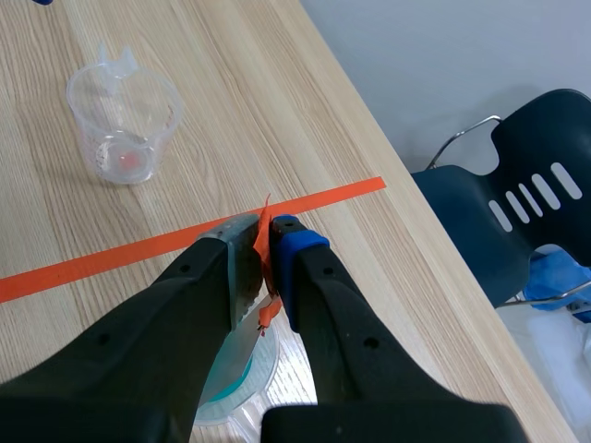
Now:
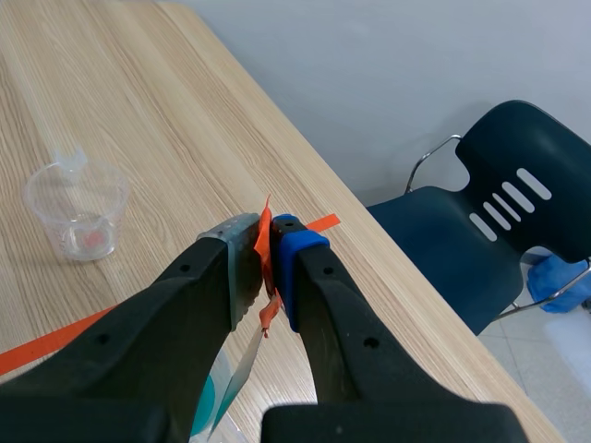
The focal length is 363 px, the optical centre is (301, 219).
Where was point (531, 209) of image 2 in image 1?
[556, 206]
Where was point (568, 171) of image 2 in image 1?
out of view
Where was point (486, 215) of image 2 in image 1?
[506, 204]
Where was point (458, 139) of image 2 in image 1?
[497, 121]
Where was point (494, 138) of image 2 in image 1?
[537, 127]
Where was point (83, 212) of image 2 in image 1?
[119, 129]
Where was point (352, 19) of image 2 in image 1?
out of view
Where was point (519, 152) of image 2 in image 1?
[558, 146]
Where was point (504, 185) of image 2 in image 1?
[534, 177]
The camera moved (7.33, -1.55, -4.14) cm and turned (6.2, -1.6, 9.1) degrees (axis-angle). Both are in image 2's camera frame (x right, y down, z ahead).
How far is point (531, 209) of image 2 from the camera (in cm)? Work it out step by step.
In image 1: (556, 206)
Lens distortion: small
With the camera's turn undone = (556, 206) rotated by (-6.2, 1.6, -9.1) degrees = (568, 204)
Shift in x = 568 - 531 = 37 px
Pixels from centre = 568 - 301 = 267 px
Depth = (focal length * move right - pixels from centre * move ahead) / shift = (363 * 7.33 - 267 * (-4.14)) / 37 = (2660.79 - (-1105.38)) / 37 = 3766.17 / 37 = 101.8 cm
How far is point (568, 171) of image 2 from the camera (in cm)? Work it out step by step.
In image 1: out of view, so can't triangulate
Depth by eye ~ 90.2 cm
